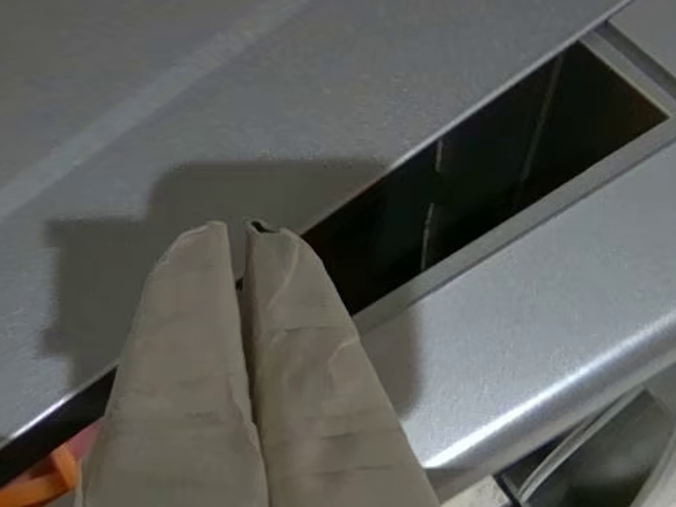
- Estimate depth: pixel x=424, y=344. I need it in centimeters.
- 13.8 cm
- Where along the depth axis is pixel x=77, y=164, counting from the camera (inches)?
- 6.0 in
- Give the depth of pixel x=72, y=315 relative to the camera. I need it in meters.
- 0.141 m
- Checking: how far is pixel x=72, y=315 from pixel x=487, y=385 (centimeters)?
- 6.6 cm
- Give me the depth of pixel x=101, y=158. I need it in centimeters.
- 15.2 cm
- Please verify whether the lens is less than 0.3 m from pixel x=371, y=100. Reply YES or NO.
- YES
